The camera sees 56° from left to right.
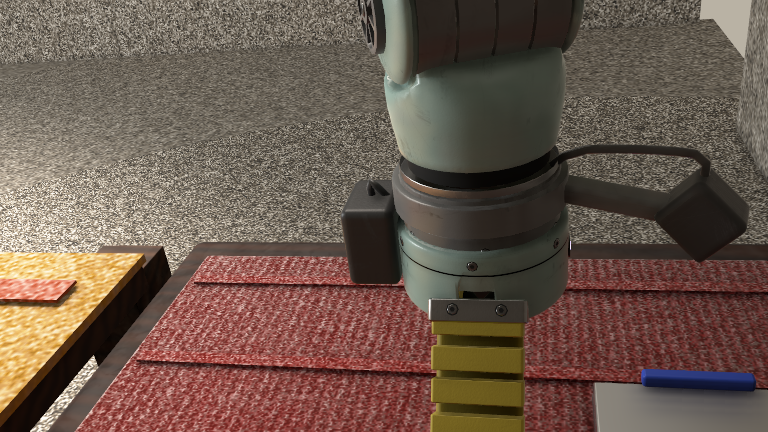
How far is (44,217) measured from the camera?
3266mm

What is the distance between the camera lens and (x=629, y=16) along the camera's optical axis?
4863mm

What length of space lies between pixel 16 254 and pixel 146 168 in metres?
2.56

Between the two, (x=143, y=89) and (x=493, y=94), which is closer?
(x=493, y=94)

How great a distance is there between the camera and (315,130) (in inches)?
151.37

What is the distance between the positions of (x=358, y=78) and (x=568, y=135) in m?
1.62

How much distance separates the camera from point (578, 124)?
351.5 centimetres

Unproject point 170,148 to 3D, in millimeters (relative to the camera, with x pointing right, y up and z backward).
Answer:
(-1138, 360, -3852)

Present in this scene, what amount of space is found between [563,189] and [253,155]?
3.45 meters

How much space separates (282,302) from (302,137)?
2813 millimetres

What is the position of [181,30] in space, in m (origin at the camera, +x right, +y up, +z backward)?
(-1.554, 1.424, -5.545)

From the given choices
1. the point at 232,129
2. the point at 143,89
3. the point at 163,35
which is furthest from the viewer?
the point at 163,35

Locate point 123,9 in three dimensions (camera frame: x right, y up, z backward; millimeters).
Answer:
(-2002, 1587, -5553)

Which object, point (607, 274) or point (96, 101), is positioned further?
point (96, 101)

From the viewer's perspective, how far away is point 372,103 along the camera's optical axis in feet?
13.52

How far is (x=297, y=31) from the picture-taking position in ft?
17.61

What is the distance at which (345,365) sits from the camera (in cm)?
88.3

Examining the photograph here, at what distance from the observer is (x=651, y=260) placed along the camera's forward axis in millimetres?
1018

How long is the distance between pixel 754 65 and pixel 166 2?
414.6 cm

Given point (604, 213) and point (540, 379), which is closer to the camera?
point (540, 379)

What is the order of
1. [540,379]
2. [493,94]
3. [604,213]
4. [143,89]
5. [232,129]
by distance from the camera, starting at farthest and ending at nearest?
[143,89]
[232,129]
[604,213]
[540,379]
[493,94]

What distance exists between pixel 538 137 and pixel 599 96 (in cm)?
377.0

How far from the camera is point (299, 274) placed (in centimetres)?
109.0
